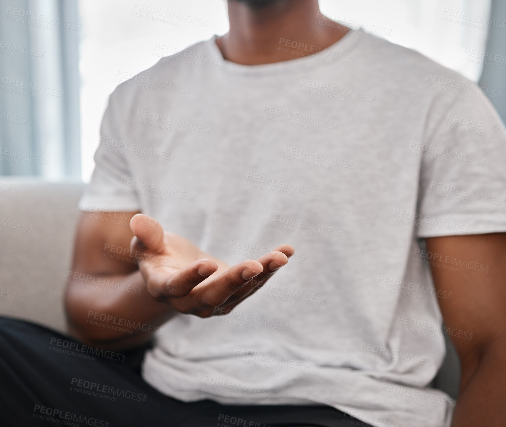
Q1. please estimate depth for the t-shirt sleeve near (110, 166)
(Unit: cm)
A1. 80.5 centimetres

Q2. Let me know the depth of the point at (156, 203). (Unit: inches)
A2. 30.7 inches

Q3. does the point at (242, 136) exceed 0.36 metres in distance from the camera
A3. Yes

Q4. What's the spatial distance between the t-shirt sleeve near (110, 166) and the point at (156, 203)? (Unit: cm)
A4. 8.1 centimetres

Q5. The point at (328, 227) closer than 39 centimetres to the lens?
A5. No

